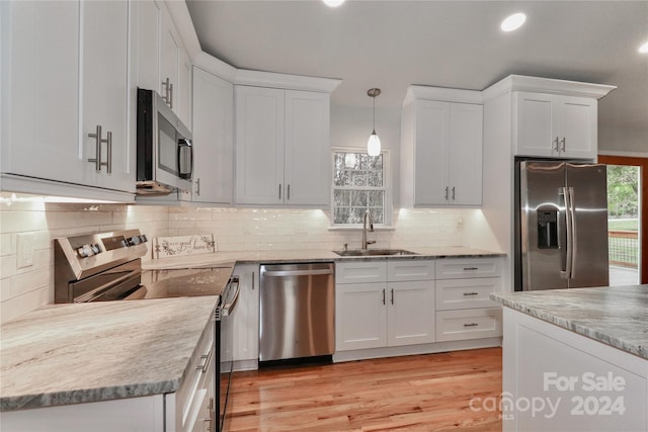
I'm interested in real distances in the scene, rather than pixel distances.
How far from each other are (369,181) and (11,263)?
300cm

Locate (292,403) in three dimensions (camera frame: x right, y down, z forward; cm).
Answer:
(-22, 128, 215)

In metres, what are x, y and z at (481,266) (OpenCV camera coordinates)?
(1.50, 0.48, 2.98)

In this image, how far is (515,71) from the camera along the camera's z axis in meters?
2.93

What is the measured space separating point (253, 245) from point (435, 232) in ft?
6.75

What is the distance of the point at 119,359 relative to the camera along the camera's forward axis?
0.84 metres

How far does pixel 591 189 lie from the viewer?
286 centimetres

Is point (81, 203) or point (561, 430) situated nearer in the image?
point (561, 430)

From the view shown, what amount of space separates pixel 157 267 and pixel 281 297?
0.97m

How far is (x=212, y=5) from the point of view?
7.00 ft

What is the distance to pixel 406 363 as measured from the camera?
2746 mm

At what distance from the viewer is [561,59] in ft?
9.20

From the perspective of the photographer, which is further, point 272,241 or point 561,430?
point 272,241

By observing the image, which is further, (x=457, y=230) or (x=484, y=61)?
(x=457, y=230)

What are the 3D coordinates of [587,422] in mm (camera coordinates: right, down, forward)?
(947, 742, 1124)

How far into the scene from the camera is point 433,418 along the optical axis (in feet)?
6.51

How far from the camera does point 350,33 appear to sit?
2447 mm

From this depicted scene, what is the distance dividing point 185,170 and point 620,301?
82.9 inches

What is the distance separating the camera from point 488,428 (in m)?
1.89

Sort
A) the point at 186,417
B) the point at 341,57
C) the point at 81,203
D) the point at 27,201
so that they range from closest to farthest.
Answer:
the point at 186,417, the point at 27,201, the point at 81,203, the point at 341,57

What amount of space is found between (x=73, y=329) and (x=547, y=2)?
337 centimetres

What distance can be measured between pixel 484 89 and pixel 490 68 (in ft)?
1.09

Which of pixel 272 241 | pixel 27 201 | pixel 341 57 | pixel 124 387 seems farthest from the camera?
pixel 272 241
